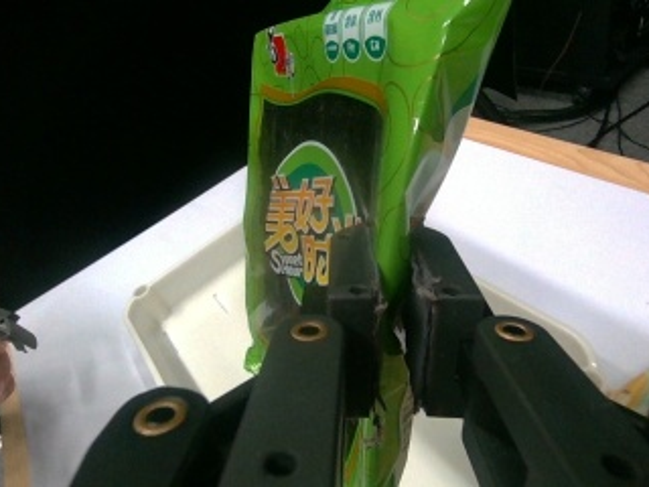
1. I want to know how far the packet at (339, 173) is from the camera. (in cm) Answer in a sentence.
The packet at (339, 173) is at a depth of 11.7 cm.
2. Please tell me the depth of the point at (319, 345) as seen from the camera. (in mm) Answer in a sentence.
The range from the camera to the point at (319, 345) is 68 mm.
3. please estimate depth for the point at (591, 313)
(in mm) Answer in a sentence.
The point at (591, 313) sits 288 mm from the camera.
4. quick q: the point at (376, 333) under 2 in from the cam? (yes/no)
No.
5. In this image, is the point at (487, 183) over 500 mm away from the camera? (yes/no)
No.
